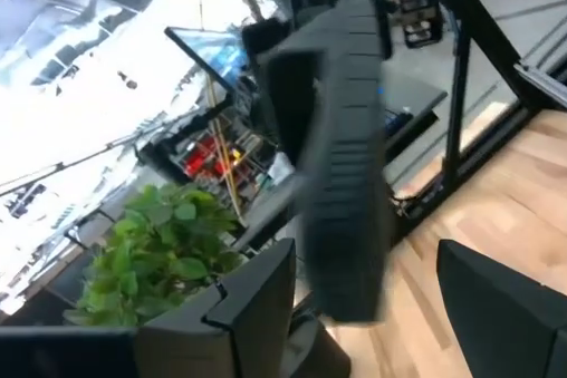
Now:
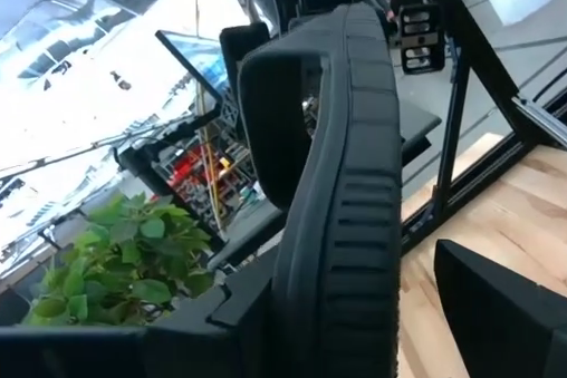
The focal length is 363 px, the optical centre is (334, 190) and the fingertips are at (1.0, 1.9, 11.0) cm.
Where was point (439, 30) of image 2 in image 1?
[436, 4]
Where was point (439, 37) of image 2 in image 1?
[436, 11]
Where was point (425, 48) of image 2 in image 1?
[426, 22]
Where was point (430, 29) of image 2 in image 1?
[428, 4]
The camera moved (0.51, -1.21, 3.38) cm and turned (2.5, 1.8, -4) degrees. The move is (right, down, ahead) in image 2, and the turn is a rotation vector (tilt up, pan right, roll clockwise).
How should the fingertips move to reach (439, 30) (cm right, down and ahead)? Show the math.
Same point in image 1: (436, 4)
Lens distortion: small
Corrected for the turn = (436, 4) rotated by (-2.5, -1.8, 4) degrees = (434, 32)
Shift in x = 434 - 439 = -5 px, too small to triangulate
Depth ≈ 30.6 cm
Right of the camera = (x - centre x) * depth / focal length = (439 - 334) * 30.6 / 363 = 8.9 cm
Down from the camera = (y - centre y) * depth / focal length = (30 - 190) * 30.6 / 363 = -13.5 cm
From the fingertips = (right, down, depth) - fingertips = (8.9, -13.5, 30.6) - (1.0, 1.9, 11.0) = (7.9, -15.4, 19.6) cm
If I closed now, would that point be between the fingertips? no
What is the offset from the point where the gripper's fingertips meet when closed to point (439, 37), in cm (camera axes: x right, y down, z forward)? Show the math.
Same point in image 1: (436, 11)
Lens distortion: small
Corrected for the turn = (436, 11) rotated by (-2.5, -1.8, 4) degrees = (433, 39)
Shift in x = 433 - 439 = -6 px, too small to triangulate
Depth ≈ 30.9 cm
Right of the camera ≈ 9.0 cm
Down from the camera ≈ -13.2 cm
From the fingertips = (right, down, depth) - fingertips = (9.0, -13.2, 30.9) - (1.0, 1.9, 11.0) = (8.0, -15.1, 19.9) cm
If I closed now, would that point be between the fingertips? no
